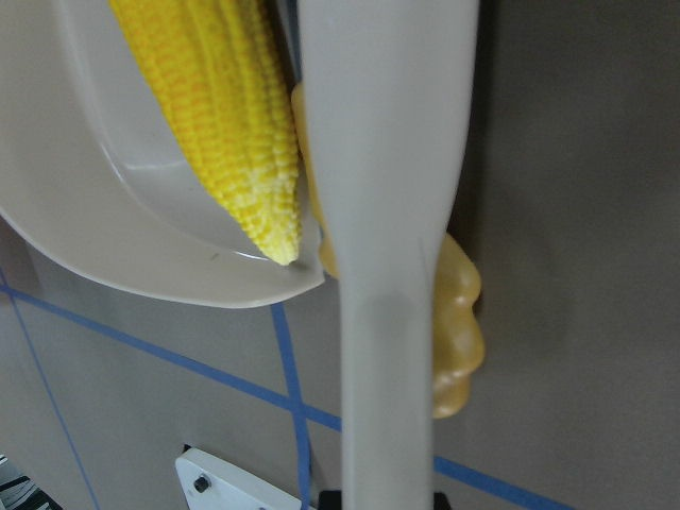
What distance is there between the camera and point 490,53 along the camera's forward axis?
0.494ft

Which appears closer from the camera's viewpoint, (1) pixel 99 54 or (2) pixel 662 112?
(2) pixel 662 112

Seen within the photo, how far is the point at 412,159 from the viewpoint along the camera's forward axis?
0.404ft

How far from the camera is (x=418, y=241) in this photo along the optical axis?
0.412 feet

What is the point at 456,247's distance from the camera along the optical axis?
166mm

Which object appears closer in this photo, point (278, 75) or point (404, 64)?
point (404, 64)

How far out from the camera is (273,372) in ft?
0.930

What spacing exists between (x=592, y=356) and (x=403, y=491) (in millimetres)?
89

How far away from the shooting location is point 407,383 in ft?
0.396

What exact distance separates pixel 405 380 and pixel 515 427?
0.103m

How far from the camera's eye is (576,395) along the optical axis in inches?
6.98

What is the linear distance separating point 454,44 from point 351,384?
0.291 feet

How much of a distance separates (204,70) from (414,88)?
0.081 m

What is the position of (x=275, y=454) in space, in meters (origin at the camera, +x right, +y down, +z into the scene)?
(-0.042, 0.129, 0.316)

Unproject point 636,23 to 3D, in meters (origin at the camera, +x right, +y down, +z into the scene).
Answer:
(0.076, -0.059, 0.126)

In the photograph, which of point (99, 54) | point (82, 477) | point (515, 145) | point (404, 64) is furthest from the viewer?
point (82, 477)

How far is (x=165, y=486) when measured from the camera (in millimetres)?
452

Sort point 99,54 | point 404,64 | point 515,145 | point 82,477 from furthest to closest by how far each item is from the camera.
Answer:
point 82,477, point 99,54, point 515,145, point 404,64

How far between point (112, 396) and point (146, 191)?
0.262m

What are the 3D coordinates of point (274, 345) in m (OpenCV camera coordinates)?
(-0.037, 0.051, 0.273)

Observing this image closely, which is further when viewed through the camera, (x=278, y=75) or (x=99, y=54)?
(x=99, y=54)

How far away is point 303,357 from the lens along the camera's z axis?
263 mm

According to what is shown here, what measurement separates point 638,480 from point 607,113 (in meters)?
0.131
